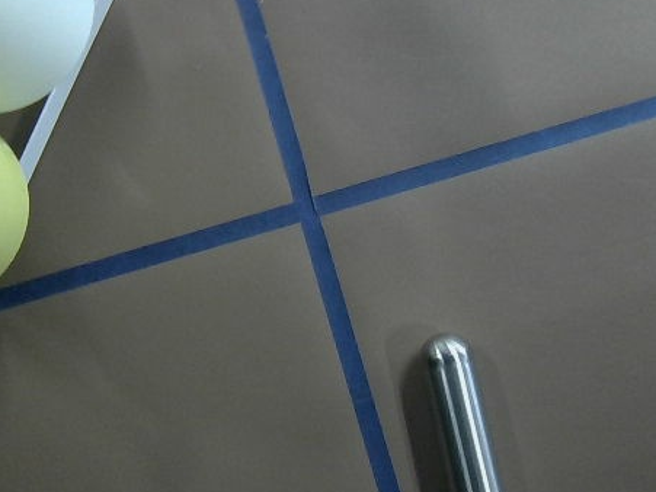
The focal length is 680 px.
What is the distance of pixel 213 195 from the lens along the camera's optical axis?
0.319m

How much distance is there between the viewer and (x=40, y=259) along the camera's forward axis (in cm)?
31.9

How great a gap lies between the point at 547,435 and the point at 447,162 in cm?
13.7

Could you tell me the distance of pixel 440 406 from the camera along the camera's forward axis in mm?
307

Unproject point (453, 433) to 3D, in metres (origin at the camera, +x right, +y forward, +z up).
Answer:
(0.056, 0.304, -0.084)

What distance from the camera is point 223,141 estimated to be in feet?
1.046

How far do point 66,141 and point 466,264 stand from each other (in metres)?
0.196

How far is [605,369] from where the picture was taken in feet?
1.041

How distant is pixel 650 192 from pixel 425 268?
11.4 centimetres

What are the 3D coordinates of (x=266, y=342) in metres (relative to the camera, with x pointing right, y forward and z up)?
(-0.028, 0.318, -0.045)

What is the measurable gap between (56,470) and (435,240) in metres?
0.205

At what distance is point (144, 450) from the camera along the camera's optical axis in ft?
1.043

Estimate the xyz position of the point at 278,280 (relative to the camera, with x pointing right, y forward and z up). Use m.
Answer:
(-0.023, 0.318, -0.016)

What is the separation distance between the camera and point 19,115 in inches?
12.43

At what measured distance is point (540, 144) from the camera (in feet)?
1.044

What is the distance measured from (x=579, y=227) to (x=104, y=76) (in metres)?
0.236

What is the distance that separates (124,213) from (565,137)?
8.31 inches

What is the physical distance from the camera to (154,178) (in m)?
0.319
